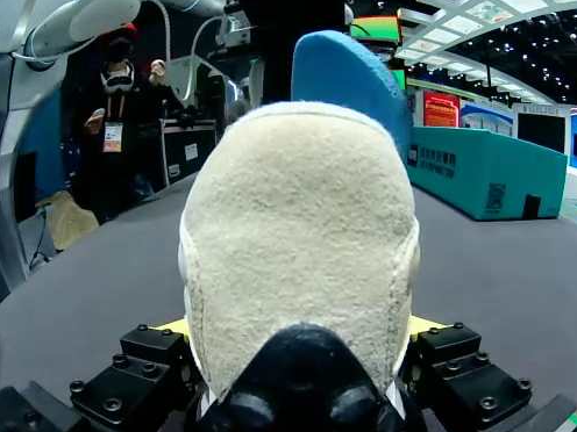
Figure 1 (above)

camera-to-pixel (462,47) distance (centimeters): 436
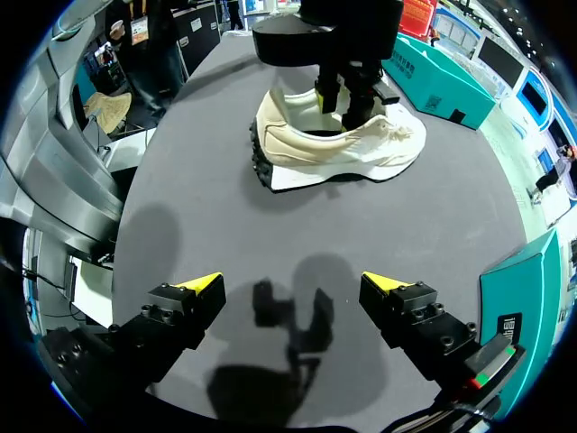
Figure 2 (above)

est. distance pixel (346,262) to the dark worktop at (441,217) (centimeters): 18
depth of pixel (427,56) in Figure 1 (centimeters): 527
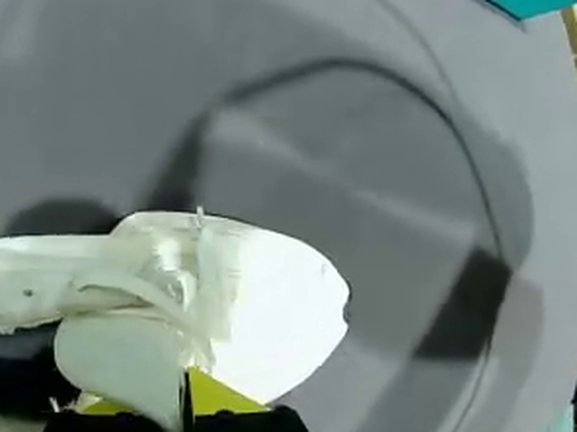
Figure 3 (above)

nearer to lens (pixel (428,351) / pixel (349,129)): pixel (349,129)
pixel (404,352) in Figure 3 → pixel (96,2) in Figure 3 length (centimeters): 32
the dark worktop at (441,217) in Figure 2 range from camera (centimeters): 24
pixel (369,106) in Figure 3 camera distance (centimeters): 29
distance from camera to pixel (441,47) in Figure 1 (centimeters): 493
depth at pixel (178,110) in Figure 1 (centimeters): 204
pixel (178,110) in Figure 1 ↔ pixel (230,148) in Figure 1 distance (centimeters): 244
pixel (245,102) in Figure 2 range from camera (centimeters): 34
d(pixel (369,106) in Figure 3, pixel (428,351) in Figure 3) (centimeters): 20
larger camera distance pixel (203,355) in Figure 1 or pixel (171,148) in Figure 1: pixel (171,148) in Figure 1
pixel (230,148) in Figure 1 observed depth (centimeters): 6
